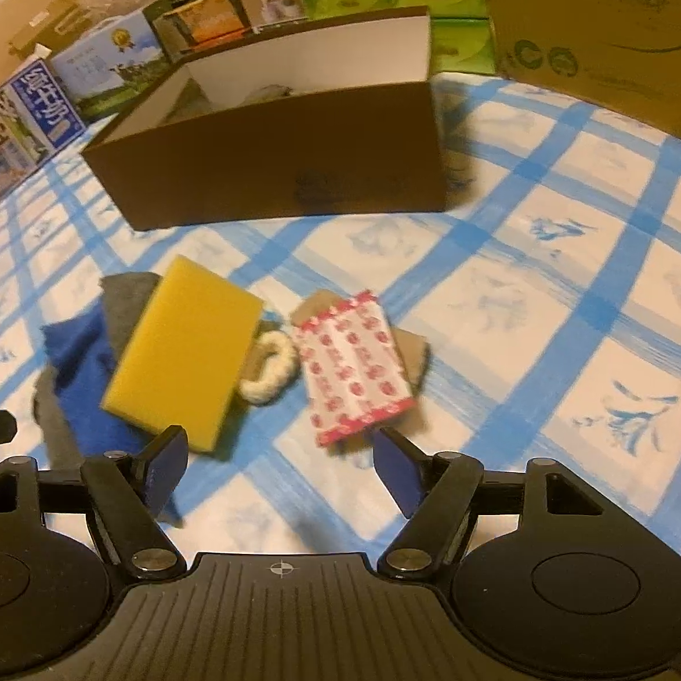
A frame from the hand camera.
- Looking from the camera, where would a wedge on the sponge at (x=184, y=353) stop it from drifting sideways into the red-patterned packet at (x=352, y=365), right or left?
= right
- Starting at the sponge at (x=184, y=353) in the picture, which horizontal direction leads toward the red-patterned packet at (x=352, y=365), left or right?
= right
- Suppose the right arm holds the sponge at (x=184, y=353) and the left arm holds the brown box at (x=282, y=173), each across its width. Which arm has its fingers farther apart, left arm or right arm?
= left arm
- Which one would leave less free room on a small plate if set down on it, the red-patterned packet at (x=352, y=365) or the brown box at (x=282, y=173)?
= the brown box
